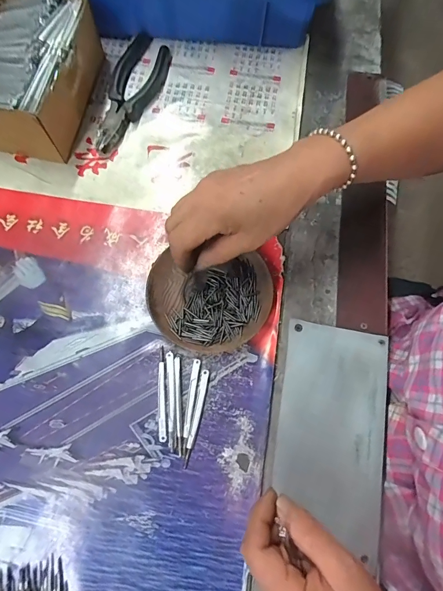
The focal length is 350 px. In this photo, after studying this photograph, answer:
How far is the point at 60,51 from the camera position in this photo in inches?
13.20

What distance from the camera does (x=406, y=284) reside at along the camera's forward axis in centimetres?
48.7

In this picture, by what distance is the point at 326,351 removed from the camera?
1.079ft

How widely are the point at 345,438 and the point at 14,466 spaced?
293mm

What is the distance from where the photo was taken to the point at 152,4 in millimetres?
384

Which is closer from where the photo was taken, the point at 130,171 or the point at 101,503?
the point at 101,503

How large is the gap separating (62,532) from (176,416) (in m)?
0.13

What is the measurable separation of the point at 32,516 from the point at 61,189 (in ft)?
1.03

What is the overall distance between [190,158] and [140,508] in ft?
1.15

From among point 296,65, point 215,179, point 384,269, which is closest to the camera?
point 215,179

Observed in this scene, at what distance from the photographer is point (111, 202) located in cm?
37.3

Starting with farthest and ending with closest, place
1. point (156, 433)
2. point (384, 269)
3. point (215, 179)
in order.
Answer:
1. point (384, 269)
2. point (156, 433)
3. point (215, 179)

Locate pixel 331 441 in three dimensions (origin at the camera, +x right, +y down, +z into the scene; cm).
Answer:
(9.8, 12.9, 30.8)

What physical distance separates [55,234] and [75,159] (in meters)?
0.09

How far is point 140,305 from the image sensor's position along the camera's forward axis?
1.131 ft

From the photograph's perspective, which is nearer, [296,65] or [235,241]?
[235,241]

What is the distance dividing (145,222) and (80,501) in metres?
0.27

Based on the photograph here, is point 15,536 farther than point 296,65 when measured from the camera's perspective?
No

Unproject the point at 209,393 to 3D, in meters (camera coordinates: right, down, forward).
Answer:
(-0.012, 0.092, 0.324)

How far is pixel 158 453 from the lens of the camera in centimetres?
30.9

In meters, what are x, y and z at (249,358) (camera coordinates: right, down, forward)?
(0.027, 0.060, 0.333)

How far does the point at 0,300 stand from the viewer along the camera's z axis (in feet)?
1.12

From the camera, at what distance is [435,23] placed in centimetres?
127.1
